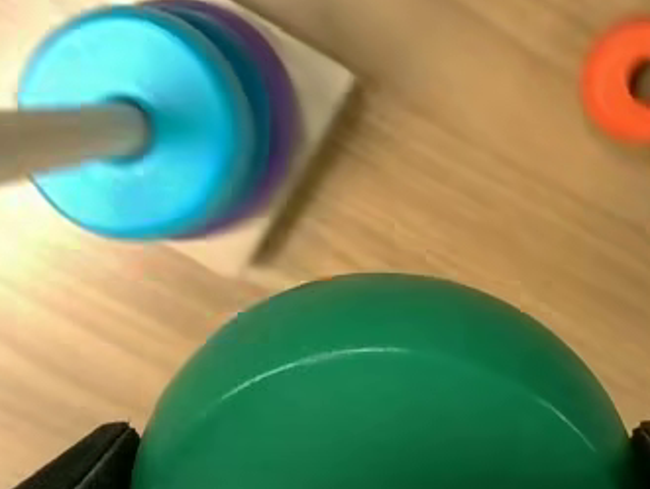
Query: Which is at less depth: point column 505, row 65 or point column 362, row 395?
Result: point column 362, row 395
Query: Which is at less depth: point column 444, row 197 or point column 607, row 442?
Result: point column 607, row 442
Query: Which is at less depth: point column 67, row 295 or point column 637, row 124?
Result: point column 637, row 124
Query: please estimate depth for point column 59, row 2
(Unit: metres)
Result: 0.275
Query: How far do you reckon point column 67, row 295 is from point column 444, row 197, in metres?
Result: 0.147
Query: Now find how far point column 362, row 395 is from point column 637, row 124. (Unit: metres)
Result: 0.202
